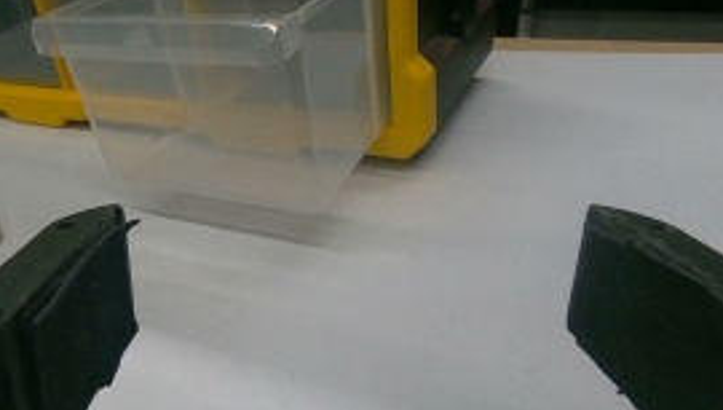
Operator: Quick one: point (250, 4) or point (587, 116), which is farther out from the camera?
Robot: point (587, 116)
Operator: need distance point (587, 116) to point (523, 103)
Use cm. Leave out the unit.
Robot: 4.0
Operator: Quick sanity check: point (523, 103) more than 30 cm out from the camera?
Robot: yep
Operator: Which one is closer to the lens, point (277, 44) or point (202, 210), in this image?
Robot: point (277, 44)
Operator: Point (57, 89) closer than 20 cm to the lens?
Robot: nope
Operator: camera to point (405, 387) distance pls
Use cm. Leave out the unit.
Robot: 18.7
